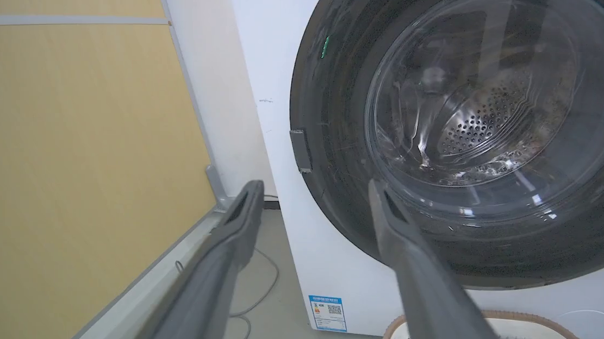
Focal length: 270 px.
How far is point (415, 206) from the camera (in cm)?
41.8
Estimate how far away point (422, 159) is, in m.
0.42
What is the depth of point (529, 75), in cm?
33.8
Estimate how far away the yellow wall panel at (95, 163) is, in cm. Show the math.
True size: about 76.8 cm
Opposite edges: (95, 24), (95, 314)
Apparent size = 314 - 24 = 290 px
Depth = focal length * true size / apparent size = 270 * 76.8 / 290 = 71.5 cm
